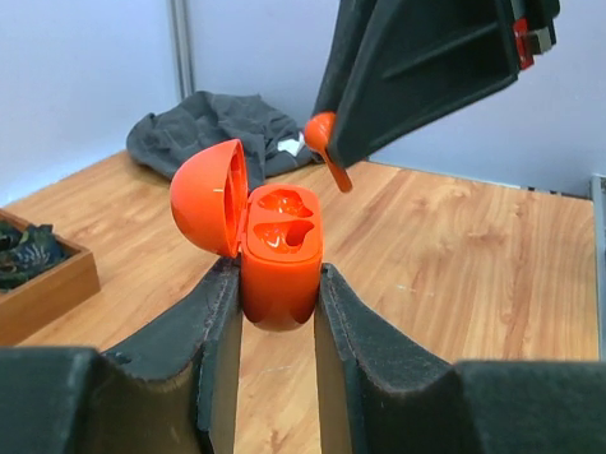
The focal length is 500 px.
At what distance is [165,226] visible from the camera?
0.616 meters

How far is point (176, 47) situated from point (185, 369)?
969 mm

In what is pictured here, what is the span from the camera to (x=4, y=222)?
0.463 meters

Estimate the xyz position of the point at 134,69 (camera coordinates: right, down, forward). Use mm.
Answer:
(-297, -278, 854)

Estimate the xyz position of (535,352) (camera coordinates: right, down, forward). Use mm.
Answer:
(197, 106, 433)

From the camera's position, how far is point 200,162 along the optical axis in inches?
4.91

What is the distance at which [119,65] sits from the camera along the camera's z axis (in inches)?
32.30

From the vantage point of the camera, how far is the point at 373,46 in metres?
0.182

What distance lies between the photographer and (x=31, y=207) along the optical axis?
0.660m

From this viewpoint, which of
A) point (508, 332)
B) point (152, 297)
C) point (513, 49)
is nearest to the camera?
point (513, 49)

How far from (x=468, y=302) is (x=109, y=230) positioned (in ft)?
1.383

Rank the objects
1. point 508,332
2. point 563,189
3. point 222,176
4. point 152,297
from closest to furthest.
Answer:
point 222,176, point 508,332, point 152,297, point 563,189

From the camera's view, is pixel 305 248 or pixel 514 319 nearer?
pixel 305 248

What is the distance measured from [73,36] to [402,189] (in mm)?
541

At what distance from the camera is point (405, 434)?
49 millimetres

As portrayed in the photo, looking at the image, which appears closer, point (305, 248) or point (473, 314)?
point (305, 248)

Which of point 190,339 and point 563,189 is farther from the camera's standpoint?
point 563,189

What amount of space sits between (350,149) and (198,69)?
846mm

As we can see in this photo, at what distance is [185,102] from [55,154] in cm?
22.1

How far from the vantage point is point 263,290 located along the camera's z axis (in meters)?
0.119

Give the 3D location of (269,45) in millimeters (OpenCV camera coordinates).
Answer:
(-59, -322, 869)

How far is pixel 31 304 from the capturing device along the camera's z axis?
0.433 metres

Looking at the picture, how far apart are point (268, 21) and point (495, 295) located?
1.975 ft
